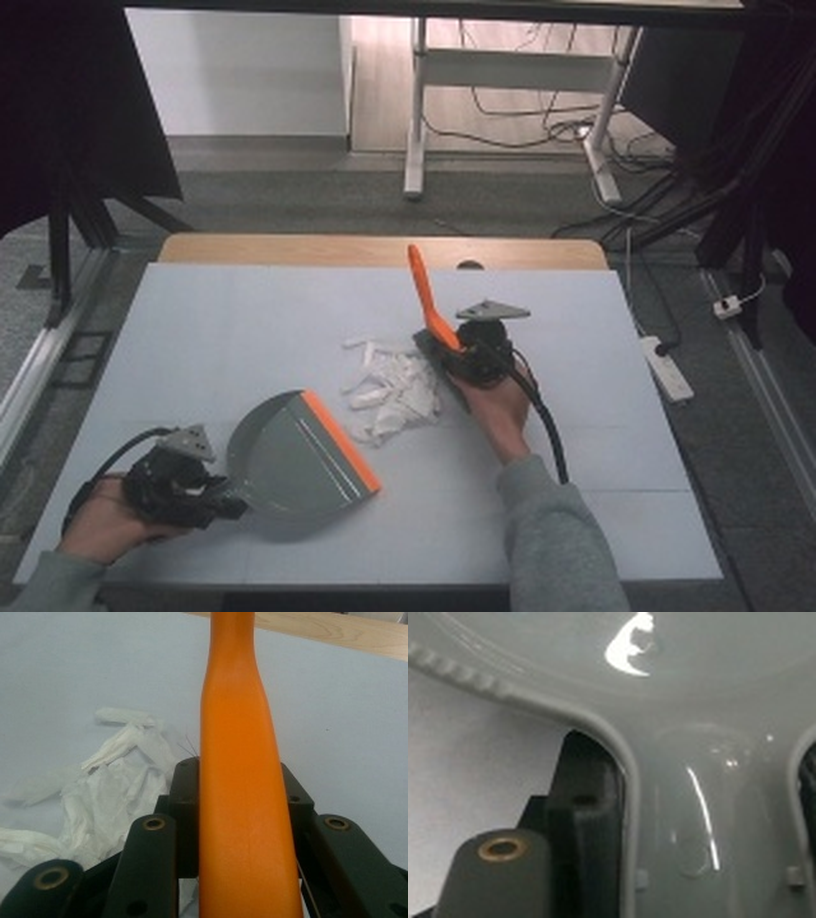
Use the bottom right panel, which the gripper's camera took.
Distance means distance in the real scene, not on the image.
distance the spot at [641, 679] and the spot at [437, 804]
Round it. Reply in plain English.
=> Close to 0.05 m.
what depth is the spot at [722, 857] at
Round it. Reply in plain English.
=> The camera is 0.09 m from the spot at [722, 857].
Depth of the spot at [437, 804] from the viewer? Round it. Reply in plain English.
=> I'd say 0.12 m.
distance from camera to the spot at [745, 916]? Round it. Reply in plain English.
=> Its depth is about 0.08 m.
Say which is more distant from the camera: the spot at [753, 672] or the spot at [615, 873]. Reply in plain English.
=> The spot at [753, 672], it's more distant.
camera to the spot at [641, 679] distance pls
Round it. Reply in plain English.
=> 0.12 m or so.
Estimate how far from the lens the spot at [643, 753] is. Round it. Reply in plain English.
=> 0.10 m from the camera.
